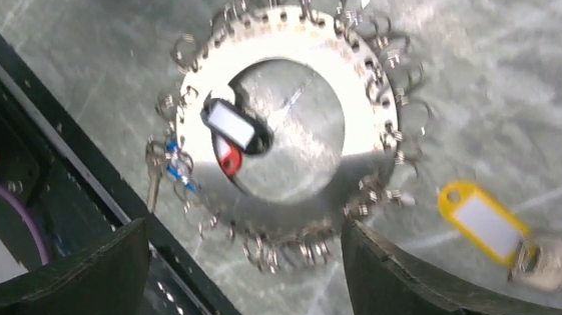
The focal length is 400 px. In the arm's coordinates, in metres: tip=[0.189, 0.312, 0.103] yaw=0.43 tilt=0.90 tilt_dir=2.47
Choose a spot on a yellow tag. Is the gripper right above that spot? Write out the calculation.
Yellow tag: at (485, 222)
Going straight down, the gripper lands at: (328, 198)
Error right in the picture ≈ 0.079 m
Error up in the picture ≈ -0.007 m
Picture right, in the arm's axes = (cos(yaw), sin(yaw)) = (cos(0.43), sin(0.43)) = (0.909, 0.417)
Picture up, in the arm's axes = (-sin(yaw), cos(yaw)) = (-0.417, 0.909)
Move = error right × picture right + error up × picture up = 0.079 × (0.909, 0.417) + (-0.007) × (-0.417, 0.909) = (0.075, 0.027) m
New position = tip + move = (0.189, 0.312) + (0.075, 0.027) = (0.264, 0.339) m
Length of the move = √(0.075² + 0.027²) = 0.080 m
Lined up (within 0.02 m)? 0.080 ≥ 0.02, so no
